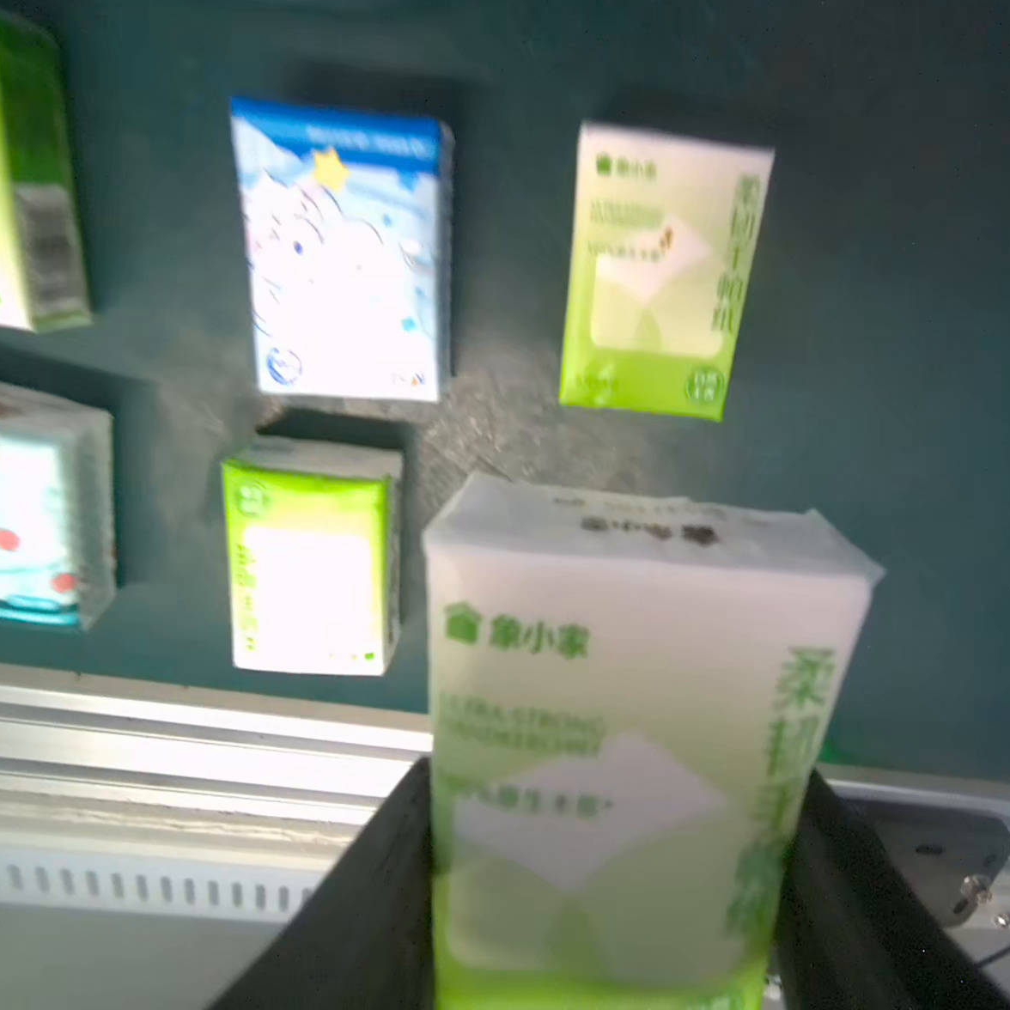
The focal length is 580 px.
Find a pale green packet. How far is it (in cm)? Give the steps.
Pixel: (623, 659)
Edge pixels: (433, 741), (823, 741)
Apparent size = 823 - 433 = 390 px
Actual size ≈ 4.6 cm
Depth = focal length · actual size / apparent size = 580 · 4.6 / 390 = 6.8 cm
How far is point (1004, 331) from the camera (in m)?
0.209
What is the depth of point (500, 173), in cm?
18.1
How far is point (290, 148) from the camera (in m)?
0.153
